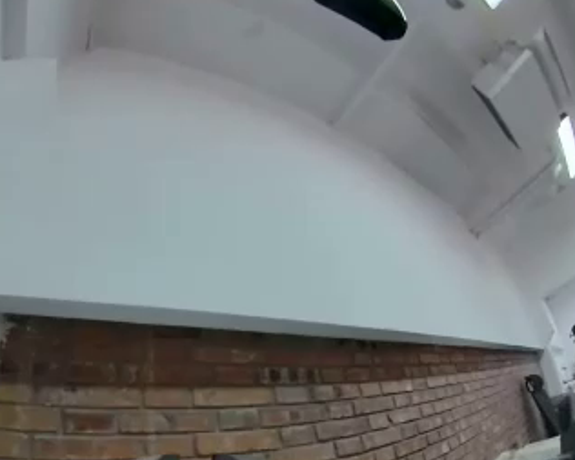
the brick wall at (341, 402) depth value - 31.3 inches.
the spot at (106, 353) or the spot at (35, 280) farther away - The spot at (106, 353).
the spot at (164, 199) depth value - 27.9 inches.
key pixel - Key not visible.
